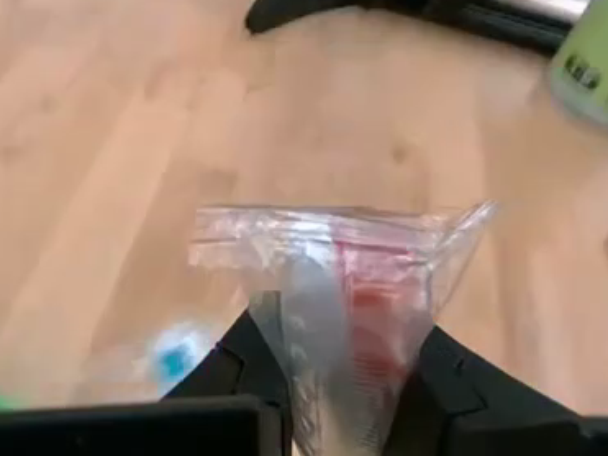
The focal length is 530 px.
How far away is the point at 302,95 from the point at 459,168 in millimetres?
139

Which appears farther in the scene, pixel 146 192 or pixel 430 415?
pixel 146 192

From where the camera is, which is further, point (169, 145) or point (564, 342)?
point (169, 145)

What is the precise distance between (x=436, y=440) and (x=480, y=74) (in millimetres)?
510

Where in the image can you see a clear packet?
(341,304)

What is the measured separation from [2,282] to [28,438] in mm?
283

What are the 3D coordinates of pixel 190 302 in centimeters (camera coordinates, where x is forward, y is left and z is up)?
(29.8, 6.4, -4.2)

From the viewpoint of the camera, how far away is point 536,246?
1.272ft

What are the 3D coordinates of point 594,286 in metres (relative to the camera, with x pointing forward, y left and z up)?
(0.376, -0.200, -0.040)

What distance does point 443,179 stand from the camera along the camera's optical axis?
0.411 meters

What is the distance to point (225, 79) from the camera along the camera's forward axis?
42.6 cm

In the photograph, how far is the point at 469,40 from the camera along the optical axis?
0.553 m

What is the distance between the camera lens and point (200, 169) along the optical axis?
361 millimetres

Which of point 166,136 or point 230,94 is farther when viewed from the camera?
point 230,94

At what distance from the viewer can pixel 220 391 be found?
6.4 cm

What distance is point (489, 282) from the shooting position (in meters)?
0.357

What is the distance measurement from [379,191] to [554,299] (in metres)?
0.137

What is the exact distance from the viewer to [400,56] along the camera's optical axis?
0.505 meters
